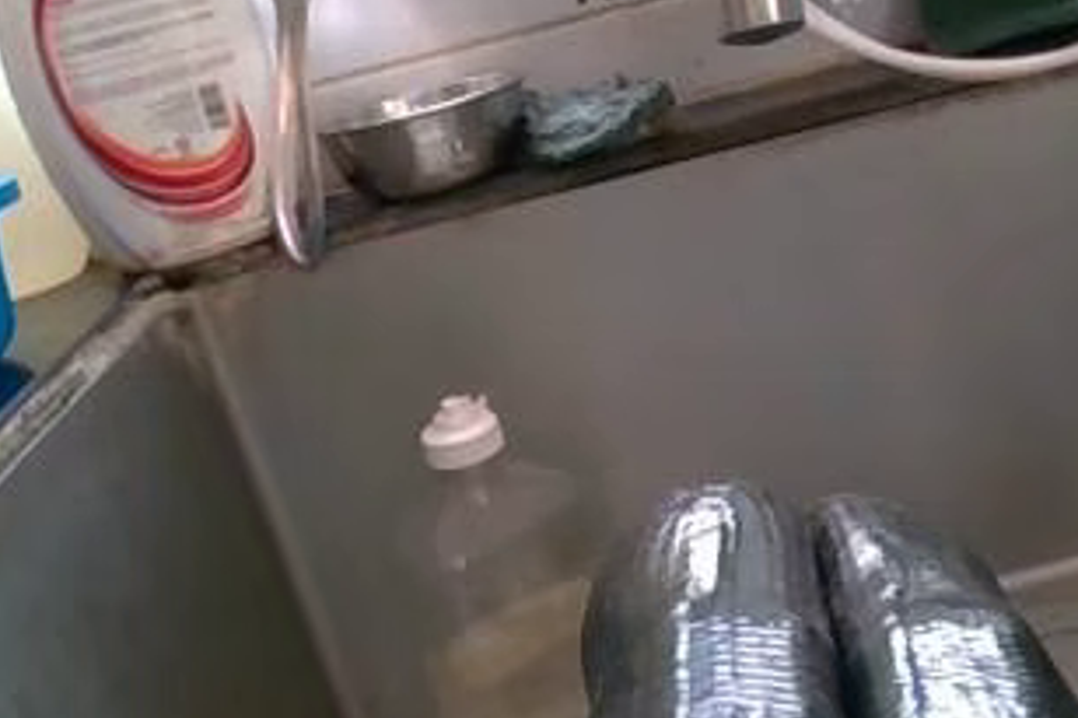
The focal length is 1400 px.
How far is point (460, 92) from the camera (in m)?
0.569
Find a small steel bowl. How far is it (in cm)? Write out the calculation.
Position in the image: (421, 145)
Opposite edges: (343, 165), (522, 117)
Size in pixels = sqrt((522 - 343)**2 + (165 - 117)**2) = 185 px
Actual size ~ 7.3 cm
Depth = focal length * actual size / size in pixels = 1400 * 7.3 / 185 = 55.2 cm
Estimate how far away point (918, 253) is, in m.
0.566
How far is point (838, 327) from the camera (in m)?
0.574
